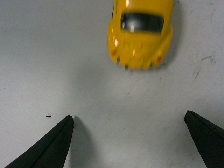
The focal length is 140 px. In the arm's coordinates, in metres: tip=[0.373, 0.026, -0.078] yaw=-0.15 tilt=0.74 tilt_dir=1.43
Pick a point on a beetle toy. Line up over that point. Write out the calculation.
Beetle toy: pixel (141, 33)
Where the gripper would land: (122, 116)
Offset right in the picture ≈ 0.009 m
Offset up in the picture ≈ 0.051 m
Picture right, in the arm's axes = (cos(yaw), sin(yaw)) = (cos(-0.15), sin(-0.15)) = (0.989, -0.149)
Picture up, in the arm's axes = (-sin(yaw), cos(yaw)) = (0.149, 0.989)
Move = offset right × picture right + offset up × picture up = 0.009 × (0.989, -0.149) + 0.051 × (0.149, 0.989) = (0.016, 0.049) m
Target = tip + move = (0.373, 0.026) + (0.016, 0.049) = (0.389, 0.075) m
Distance to move = √(0.016² + 0.049²) = 0.052 m
Lined up before the move (within 0.02 m)? 0.052 ≥ 0.02, so no
